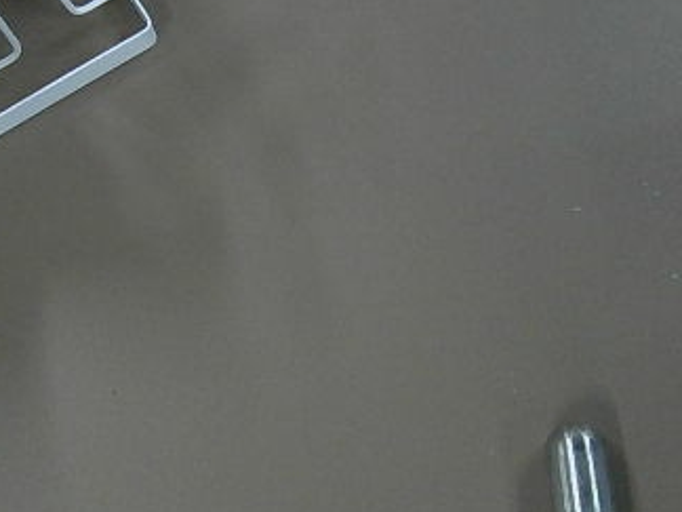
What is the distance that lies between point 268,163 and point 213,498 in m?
0.145

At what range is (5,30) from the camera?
43.0 centimetres

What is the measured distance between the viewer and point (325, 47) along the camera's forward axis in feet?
1.472

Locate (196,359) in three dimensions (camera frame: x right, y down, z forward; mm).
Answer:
(-60, 43, 409)

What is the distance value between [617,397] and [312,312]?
13.0cm

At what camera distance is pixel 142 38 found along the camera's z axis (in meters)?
0.443

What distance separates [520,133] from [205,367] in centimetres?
17.2

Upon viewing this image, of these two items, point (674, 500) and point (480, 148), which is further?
point (480, 148)

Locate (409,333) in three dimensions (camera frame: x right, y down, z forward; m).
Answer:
(0.029, 0.033, 0.411)

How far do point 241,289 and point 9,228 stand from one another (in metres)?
0.106

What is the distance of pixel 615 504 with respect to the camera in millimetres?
388

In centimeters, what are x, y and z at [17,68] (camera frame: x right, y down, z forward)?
(-14.9, -8.6, 44.5)

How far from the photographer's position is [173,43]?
450 millimetres

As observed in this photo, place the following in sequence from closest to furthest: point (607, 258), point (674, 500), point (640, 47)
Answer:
point (674, 500)
point (607, 258)
point (640, 47)

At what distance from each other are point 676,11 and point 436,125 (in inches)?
4.90

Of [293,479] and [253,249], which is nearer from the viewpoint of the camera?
[293,479]

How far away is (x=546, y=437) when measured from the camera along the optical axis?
0.400 m

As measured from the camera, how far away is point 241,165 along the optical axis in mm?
433

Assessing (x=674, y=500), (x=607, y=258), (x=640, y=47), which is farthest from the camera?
(x=640, y=47)

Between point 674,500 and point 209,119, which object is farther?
point 209,119

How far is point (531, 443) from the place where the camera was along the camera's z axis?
39.9 cm

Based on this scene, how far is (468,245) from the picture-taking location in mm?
422

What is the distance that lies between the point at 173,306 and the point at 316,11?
153mm
